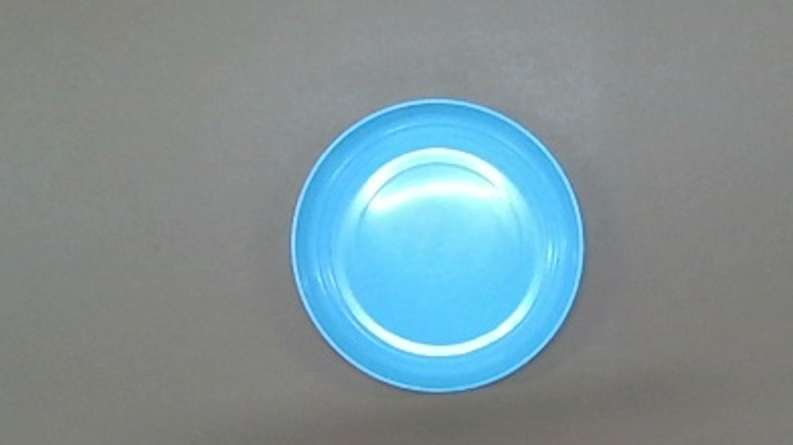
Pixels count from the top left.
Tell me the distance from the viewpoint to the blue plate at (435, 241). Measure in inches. around 21.5 inches
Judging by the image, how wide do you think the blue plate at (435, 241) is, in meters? around 0.197 meters
